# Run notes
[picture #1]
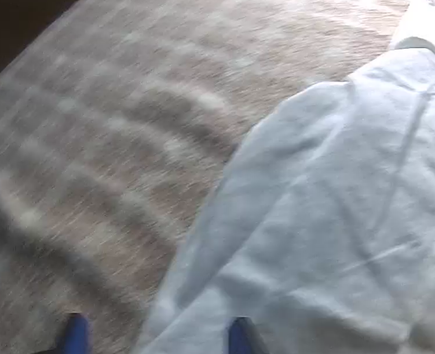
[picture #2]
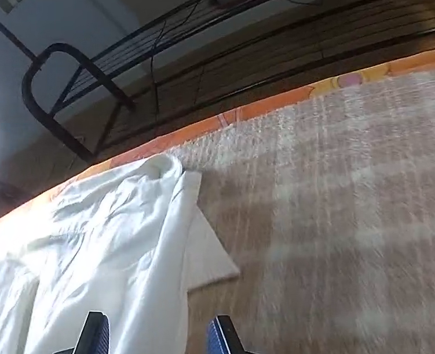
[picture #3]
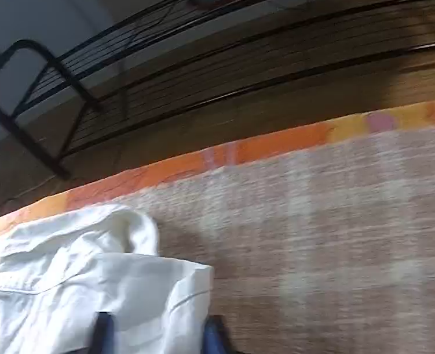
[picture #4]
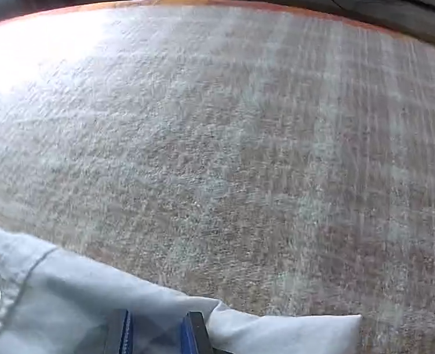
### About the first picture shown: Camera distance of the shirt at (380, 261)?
Depth: 13 cm.

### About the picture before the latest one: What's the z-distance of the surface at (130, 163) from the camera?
Depth: 83 cm.

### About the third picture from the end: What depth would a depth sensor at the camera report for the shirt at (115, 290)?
Roughly 17 cm from the viewpoint.

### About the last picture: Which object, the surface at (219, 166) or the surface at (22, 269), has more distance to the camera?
Probably the surface at (219, 166).

